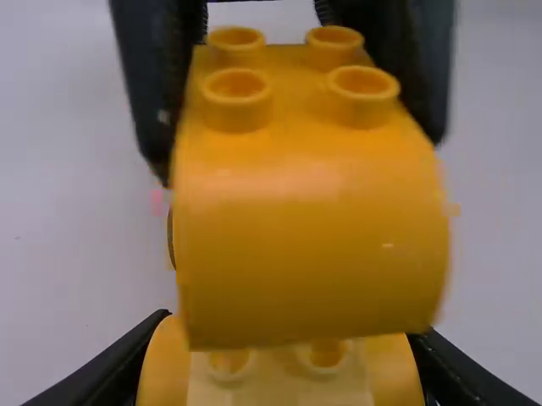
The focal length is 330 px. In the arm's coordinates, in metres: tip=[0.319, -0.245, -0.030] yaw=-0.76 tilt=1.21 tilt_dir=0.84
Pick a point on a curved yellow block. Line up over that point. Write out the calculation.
Curved yellow block: at (313, 245)
Where the gripper would land: (279, 326)
Error right in the picture ≈ 0.009 m
Error up in the picture ≈ -0.016 m (as if seen from straight overhead; perspective puts the point's pixel above the landing spot)
Picture right, in the arm's axes = (cos(yaw), sin(yaw)) = (cos(-0.76), sin(-0.76)) = (0.725, -0.689)
Picture up, in the arm's axes = (-sin(yaw), cos(yaw)) = (0.689, 0.725)
Move = error right · picture right + error up · picture up = 0.009 · (0.725, -0.689) + (-0.016) · (0.689, 0.725) = (-0.004, -0.018) m
New position = tip + move = (0.319, -0.245) + (-0.004, -0.018) = (0.315, -0.263) m
Distance to move = √((-0.004)² + (-0.018)²) = 0.018 m
Lined up before the move (within 0.02 m)? 0.018 < 0.02, so yes
